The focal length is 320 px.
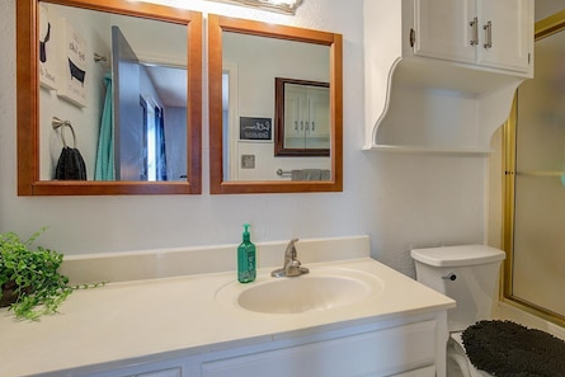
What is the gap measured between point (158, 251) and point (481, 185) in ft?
4.95

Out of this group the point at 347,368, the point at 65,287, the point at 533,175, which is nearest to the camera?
the point at 347,368

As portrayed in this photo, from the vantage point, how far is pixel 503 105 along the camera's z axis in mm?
1317

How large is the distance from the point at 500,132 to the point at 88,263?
197cm

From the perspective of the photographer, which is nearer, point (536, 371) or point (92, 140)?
point (536, 371)

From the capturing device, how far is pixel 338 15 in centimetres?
131

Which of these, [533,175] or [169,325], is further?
[533,175]

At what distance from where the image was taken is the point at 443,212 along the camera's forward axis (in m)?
1.44

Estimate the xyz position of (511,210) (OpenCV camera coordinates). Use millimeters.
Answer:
(1265, 119, 1554)

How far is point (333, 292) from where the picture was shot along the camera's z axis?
3.81ft

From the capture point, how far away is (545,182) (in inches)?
56.3

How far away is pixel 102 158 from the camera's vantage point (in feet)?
3.79

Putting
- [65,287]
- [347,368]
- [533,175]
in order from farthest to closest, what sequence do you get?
[533,175], [65,287], [347,368]

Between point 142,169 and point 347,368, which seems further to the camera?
point 142,169

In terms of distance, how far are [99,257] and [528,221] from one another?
194 centimetres

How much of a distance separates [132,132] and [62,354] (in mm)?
703

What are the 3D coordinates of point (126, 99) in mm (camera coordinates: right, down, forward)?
(-512, -303, 1171)

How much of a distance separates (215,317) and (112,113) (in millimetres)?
767

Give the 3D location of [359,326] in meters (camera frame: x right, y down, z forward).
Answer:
(0.21, 0.36, 0.80)

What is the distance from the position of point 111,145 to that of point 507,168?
1.85 m

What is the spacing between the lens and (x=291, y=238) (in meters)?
1.30

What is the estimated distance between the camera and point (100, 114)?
1.15 metres

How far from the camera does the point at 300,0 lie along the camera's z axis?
128 centimetres
